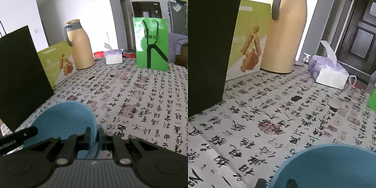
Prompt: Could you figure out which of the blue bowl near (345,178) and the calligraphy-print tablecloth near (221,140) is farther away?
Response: the calligraphy-print tablecloth

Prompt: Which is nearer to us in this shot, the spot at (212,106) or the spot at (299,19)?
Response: the spot at (212,106)

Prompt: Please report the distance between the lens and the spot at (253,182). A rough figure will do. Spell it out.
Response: twenty-seven centimetres

